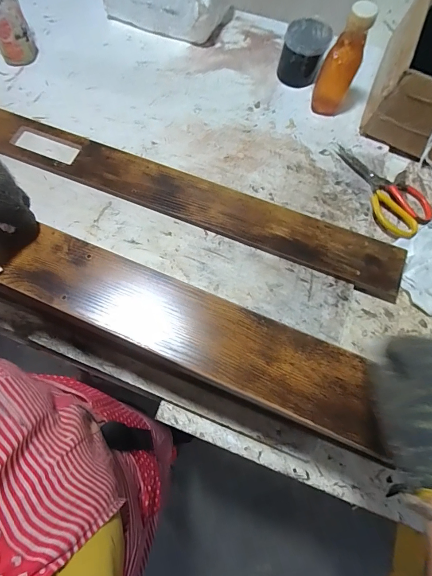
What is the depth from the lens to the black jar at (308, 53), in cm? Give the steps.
Edge pixels: (316, 18), (286, 85)
True size across the line of sight ~ 14.2 cm
Size in pixels = sqrt((316 - 286)**2 + (85 - 18)**2) = 73 px
Focal length ~ 330 px
Depth = focal length * true size / size in pixels = 330 * 14.2 / 73 = 64.2 cm
